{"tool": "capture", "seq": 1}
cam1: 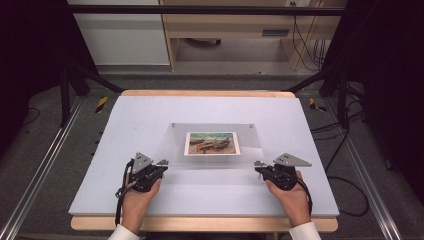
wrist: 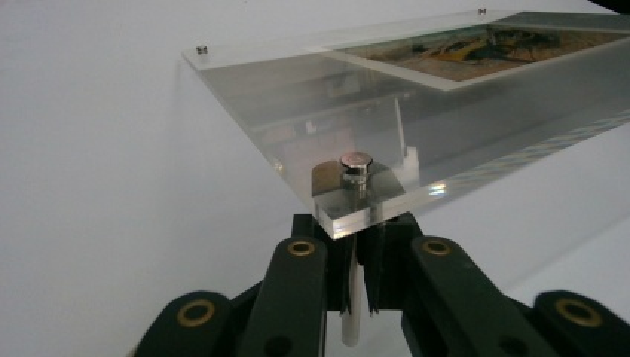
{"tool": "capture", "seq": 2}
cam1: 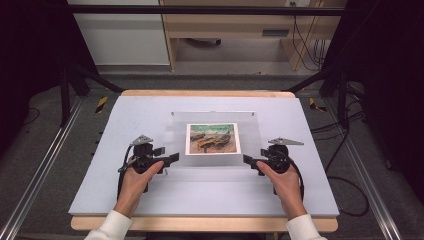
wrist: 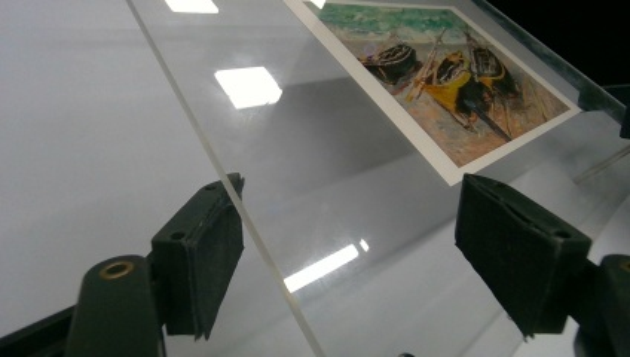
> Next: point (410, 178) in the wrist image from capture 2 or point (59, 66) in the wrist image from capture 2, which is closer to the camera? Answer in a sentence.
Checking point (410, 178) in the wrist image from capture 2 against point (59, 66) in the wrist image from capture 2, the one with less depth is point (59, 66) in the wrist image from capture 2.
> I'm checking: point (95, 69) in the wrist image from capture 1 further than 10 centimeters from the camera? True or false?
True.
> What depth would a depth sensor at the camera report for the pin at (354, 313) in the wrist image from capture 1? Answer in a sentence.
Looking through the camera, the pin at (354, 313) in the wrist image from capture 1 is about 9.0 centimeters away.
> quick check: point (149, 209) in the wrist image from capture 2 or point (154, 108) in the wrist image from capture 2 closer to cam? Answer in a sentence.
Of point (149, 209) in the wrist image from capture 2 and point (154, 108) in the wrist image from capture 2, the camera is closer to point (149, 209) in the wrist image from capture 2.
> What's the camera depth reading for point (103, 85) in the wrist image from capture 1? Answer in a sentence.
The distance from the camera to point (103, 85) in the wrist image from capture 1 is 22.3 centimeters.
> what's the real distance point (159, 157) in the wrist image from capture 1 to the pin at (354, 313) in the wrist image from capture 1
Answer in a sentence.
The real-world distance between point (159, 157) in the wrist image from capture 1 and the pin at (354, 313) in the wrist image from capture 1 is approximately 14.7 centimeters.
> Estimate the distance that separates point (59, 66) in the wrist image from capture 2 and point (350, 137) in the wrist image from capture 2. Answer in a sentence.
A string stretched from point (59, 66) in the wrist image from capture 2 to point (350, 137) in the wrist image from capture 2 would measure 16.7 centimeters.
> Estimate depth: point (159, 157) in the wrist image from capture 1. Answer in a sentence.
Point (159, 157) in the wrist image from capture 1 lies at roughly 18.5 centimeters from the camera.
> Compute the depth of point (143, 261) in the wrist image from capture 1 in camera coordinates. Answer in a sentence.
The picture puts point (143, 261) in the wrist image from capture 1 at a depth of 14.4 centimeters.
